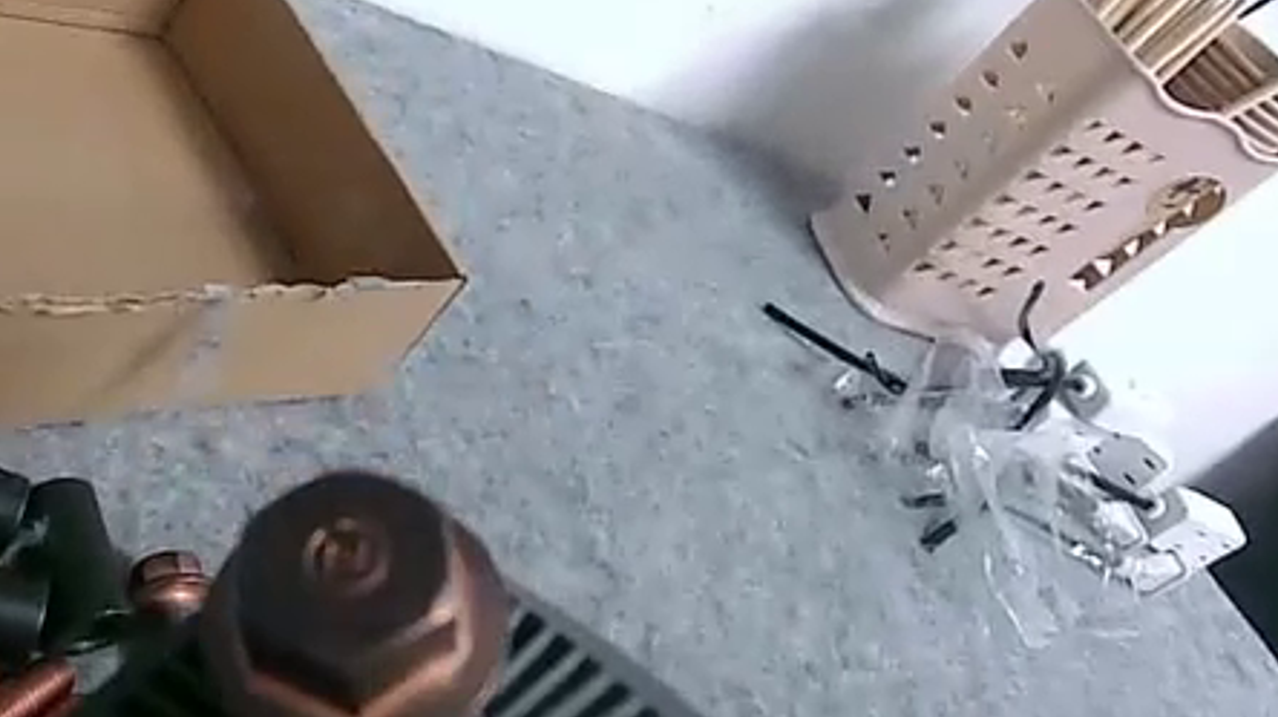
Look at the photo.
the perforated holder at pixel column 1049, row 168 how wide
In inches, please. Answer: 6.0
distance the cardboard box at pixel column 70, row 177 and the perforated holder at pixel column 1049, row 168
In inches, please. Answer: 16.2
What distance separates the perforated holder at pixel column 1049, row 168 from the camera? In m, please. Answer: 0.558
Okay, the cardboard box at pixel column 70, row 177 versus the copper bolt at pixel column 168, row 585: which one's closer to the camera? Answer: copper bolt
